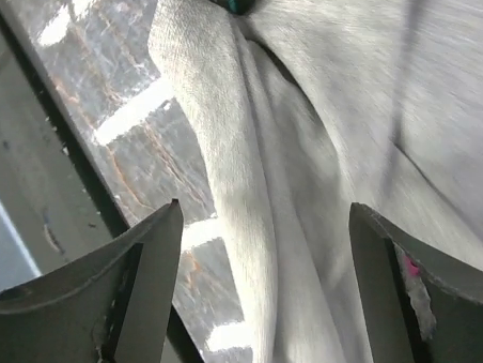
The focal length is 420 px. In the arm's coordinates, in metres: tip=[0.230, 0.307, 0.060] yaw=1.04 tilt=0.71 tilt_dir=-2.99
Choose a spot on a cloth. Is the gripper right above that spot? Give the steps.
Cloth: at (416, 72)
Spot straight below the gripper: (306, 179)
Offset right in the image ≈ 0.038 m
Offset up in the image ≈ 0.046 m
Image right, in the arm's axes = (cos(yaw), sin(yaw)) = (cos(1.04), sin(1.04)) = (0.506, 0.862)
Image up, in the arm's axes = (-sin(yaw), cos(yaw)) = (-0.862, 0.506)
Move = offset right × image right + offset up × image up = 0.038 × (0.506, 0.862) + 0.046 × (-0.862, 0.506) = (-0.020, 0.056) m
Goal = tip + move = (0.230, 0.307) + (-0.020, 0.056) = (0.210, 0.363) m
Distance to move = √((-0.020)² + 0.056²) = 0.059 m
Lined up (within 0.02 m)? 0.059 ≥ 0.02, so no
